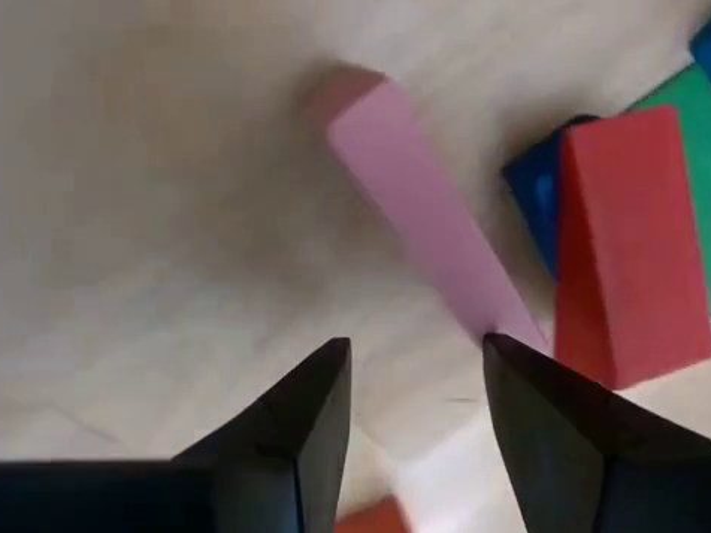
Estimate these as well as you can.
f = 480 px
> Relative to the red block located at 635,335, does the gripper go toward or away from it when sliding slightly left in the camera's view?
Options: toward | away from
away from
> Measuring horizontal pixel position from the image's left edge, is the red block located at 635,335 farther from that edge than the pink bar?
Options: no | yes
yes
